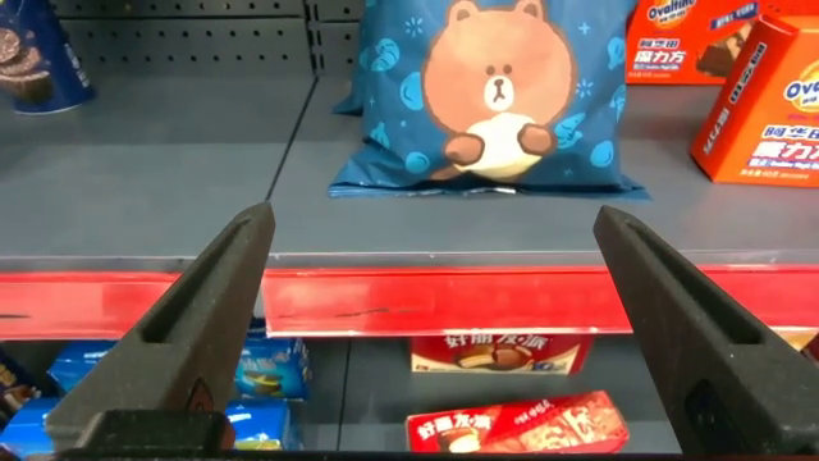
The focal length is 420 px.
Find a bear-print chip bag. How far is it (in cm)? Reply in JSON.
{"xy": [495, 101], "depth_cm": 23.9}
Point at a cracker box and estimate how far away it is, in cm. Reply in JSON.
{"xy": [755, 147], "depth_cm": 27.4}
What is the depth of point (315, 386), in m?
0.616
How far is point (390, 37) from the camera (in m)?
0.237
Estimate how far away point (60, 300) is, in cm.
24.5
